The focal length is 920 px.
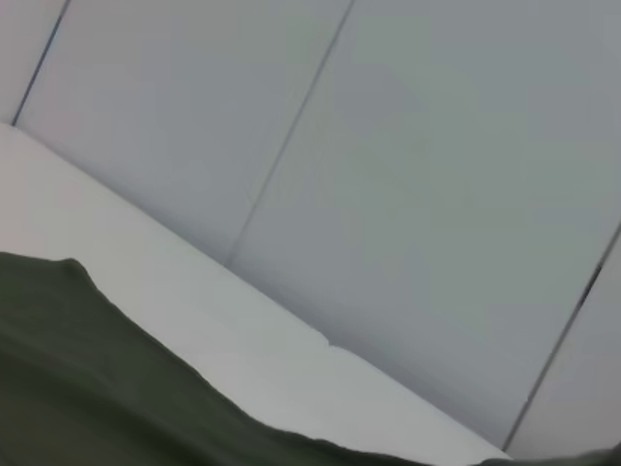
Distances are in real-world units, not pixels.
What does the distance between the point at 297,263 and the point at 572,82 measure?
1.175ft

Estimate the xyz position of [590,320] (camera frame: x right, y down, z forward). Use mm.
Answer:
(271, 85, 894)

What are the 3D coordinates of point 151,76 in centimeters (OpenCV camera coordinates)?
(-19.8, -19.5, 113.9)

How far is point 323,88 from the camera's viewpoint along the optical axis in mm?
1042

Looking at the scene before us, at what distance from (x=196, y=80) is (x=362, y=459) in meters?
0.587

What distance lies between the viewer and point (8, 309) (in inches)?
25.12

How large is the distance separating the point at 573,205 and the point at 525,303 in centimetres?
10.9

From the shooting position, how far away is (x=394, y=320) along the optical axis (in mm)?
987

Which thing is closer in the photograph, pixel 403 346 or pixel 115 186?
pixel 403 346

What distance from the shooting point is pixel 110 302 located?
75.9 centimetres

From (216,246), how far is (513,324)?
0.367m

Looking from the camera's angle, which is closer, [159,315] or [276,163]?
[159,315]

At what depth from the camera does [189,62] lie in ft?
3.667

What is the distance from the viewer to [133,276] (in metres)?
0.866

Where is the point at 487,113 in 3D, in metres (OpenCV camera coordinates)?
(0.185, -0.124, 0.951)

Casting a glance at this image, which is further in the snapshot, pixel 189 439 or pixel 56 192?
pixel 56 192

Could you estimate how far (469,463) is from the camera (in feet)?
2.658

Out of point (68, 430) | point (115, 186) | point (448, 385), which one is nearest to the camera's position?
point (68, 430)

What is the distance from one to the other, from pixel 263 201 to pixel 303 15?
0.724 feet

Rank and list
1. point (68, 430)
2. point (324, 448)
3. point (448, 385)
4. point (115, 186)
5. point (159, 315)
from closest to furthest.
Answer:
point (68, 430) < point (324, 448) < point (159, 315) < point (448, 385) < point (115, 186)

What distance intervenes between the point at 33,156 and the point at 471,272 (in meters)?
0.544

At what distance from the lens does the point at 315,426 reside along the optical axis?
724 millimetres

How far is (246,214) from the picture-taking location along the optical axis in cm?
108.0
